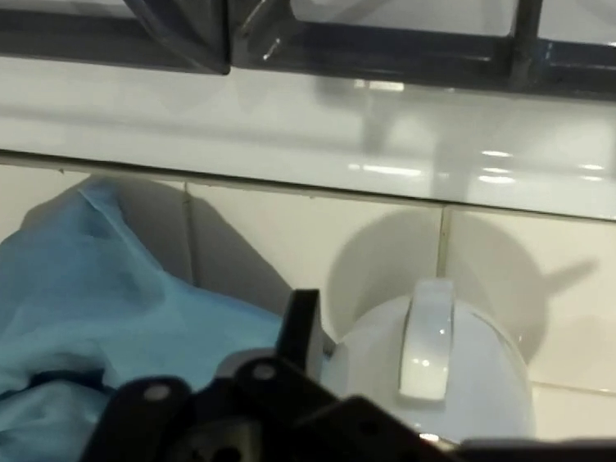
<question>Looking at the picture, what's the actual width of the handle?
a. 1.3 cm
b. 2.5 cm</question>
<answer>a.</answer>
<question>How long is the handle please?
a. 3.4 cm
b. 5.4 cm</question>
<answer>a.</answer>
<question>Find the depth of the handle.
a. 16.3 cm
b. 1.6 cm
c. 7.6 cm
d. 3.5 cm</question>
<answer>a.</answer>
